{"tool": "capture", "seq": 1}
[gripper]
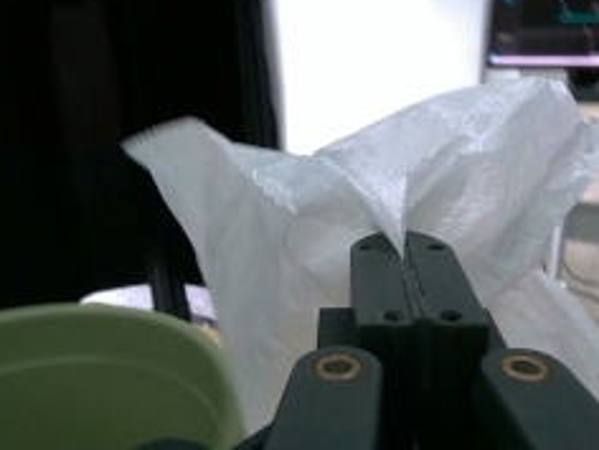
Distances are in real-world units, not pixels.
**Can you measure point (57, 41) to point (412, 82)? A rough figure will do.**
3 ft

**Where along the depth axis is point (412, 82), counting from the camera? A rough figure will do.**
5 ft

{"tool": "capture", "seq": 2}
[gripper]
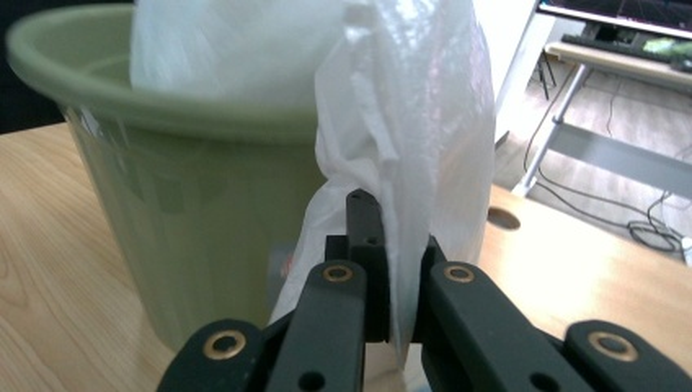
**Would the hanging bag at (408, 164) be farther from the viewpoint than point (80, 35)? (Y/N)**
N

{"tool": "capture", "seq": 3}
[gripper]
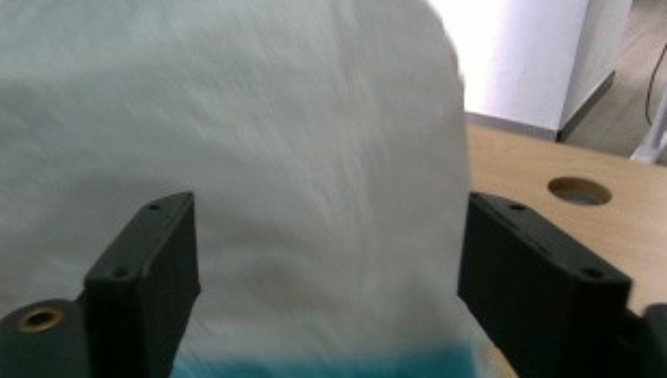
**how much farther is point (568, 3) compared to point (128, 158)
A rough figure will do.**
5 ft

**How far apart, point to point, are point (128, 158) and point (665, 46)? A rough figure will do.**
11 ft

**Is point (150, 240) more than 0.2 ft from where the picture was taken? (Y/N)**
Y

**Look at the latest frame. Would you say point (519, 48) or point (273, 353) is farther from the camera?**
point (519, 48)

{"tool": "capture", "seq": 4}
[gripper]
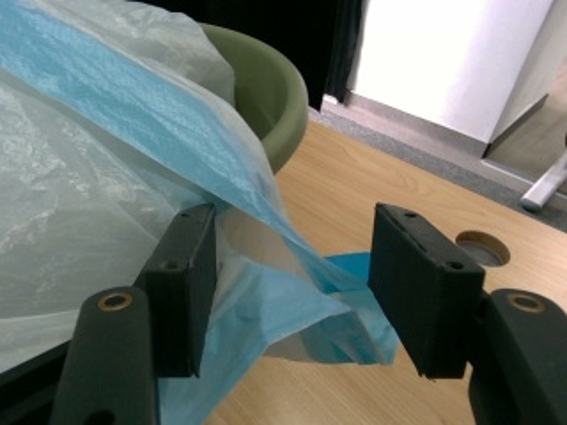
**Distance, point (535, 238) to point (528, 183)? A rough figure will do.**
4 ft

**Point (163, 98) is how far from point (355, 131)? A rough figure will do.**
6 ft

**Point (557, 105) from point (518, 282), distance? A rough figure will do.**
7 ft

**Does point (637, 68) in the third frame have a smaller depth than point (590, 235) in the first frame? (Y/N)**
N

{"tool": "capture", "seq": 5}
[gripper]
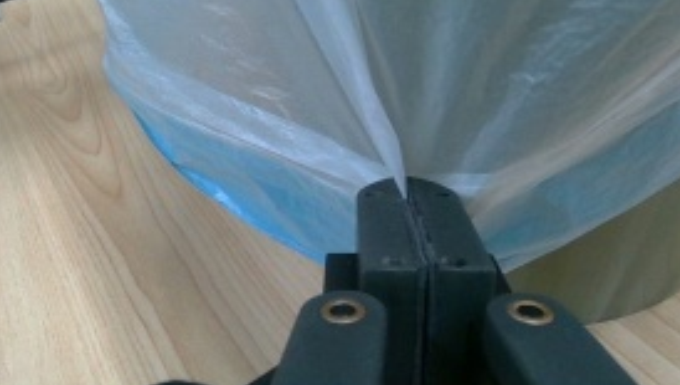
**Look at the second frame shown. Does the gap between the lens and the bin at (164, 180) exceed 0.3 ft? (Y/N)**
Y

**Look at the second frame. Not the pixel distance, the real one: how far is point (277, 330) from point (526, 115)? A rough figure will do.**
11 ft

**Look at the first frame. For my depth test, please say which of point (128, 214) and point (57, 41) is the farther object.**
point (128, 214)

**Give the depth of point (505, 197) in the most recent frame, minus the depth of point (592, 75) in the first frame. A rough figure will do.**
-5 ft

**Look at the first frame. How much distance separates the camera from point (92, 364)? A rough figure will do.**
1 ft

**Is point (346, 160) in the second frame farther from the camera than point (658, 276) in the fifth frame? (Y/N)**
N

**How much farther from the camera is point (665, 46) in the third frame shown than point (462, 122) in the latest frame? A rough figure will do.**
9 ft

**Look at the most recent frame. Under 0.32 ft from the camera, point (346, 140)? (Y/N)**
N

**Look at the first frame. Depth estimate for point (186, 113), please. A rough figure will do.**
5 ft

